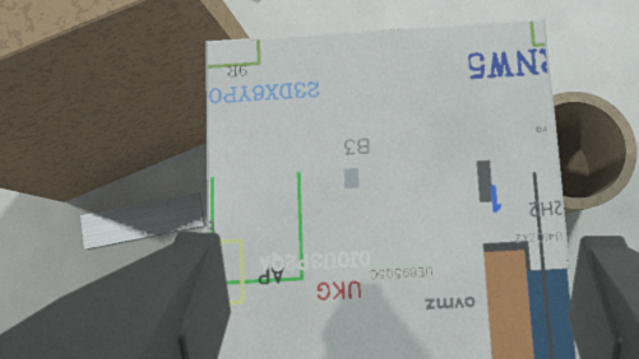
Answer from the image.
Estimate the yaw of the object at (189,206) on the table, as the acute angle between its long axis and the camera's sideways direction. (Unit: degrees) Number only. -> 10
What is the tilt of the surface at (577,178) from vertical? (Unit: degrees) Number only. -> 90
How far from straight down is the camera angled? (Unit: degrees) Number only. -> 11
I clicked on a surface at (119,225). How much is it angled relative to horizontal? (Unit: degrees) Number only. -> 0
